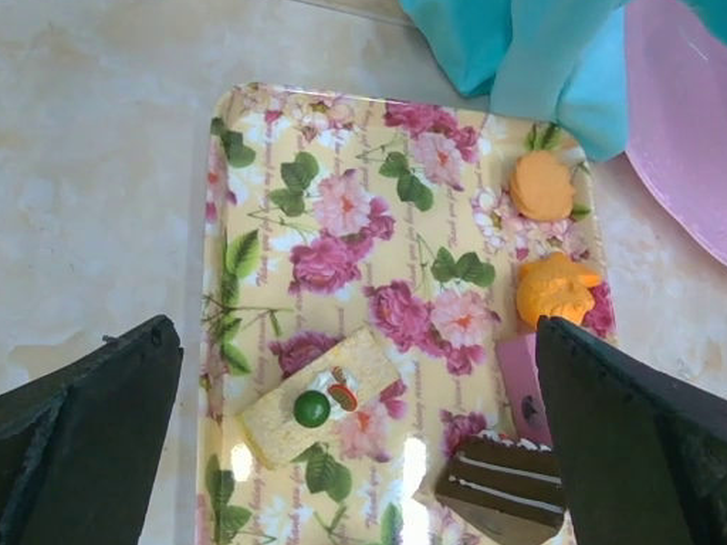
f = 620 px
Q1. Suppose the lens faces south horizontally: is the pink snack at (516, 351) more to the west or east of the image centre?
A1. west

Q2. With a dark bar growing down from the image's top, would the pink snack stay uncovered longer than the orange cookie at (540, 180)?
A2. yes

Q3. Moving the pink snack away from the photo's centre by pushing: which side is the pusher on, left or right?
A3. left

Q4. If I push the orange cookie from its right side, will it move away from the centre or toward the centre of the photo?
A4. toward the centre

